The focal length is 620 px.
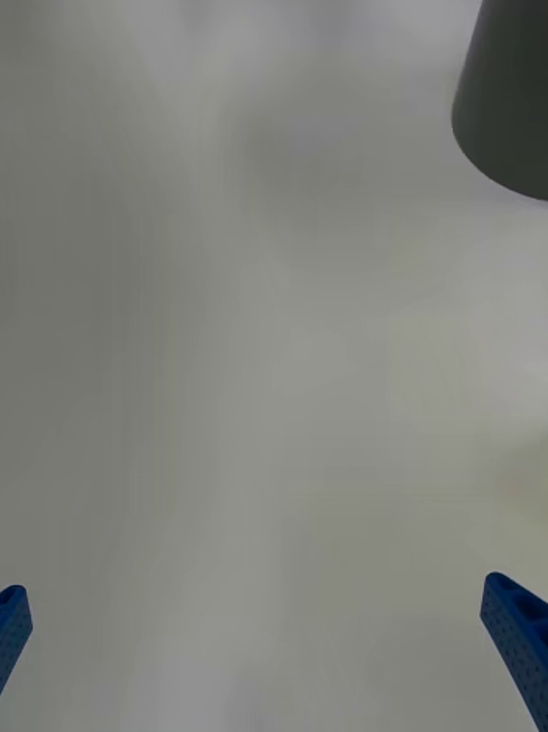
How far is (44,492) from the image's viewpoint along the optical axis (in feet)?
1.21

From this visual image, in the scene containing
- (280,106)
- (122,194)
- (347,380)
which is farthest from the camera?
(280,106)

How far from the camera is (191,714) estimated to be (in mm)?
321

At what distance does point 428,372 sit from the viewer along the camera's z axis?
439 mm

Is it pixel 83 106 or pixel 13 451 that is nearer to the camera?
pixel 13 451

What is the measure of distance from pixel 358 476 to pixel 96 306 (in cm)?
21.8

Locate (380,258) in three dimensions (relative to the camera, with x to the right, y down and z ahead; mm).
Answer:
(82, -82, 486)

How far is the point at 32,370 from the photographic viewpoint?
0.41 metres

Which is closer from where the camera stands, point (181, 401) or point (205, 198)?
point (181, 401)

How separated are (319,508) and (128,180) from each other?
0.30 m

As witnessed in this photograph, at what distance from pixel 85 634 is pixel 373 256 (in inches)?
13.24

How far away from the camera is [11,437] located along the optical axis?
0.39 metres

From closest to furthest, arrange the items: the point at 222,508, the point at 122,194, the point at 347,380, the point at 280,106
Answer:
the point at 222,508
the point at 347,380
the point at 122,194
the point at 280,106

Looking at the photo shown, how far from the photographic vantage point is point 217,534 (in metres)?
0.37

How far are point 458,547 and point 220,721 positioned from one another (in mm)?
178

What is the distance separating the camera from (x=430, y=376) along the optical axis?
43.7 cm

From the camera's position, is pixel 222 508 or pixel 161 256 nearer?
pixel 222 508

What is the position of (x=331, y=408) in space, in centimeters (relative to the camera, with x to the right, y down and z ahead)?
(3.9, 2.9, 42.0)

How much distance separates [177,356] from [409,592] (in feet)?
0.71

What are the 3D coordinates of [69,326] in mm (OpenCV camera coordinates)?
(-143, -27, 429)

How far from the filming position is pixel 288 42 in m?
0.60

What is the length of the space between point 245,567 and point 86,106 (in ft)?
1.35

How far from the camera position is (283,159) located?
1.735 ft
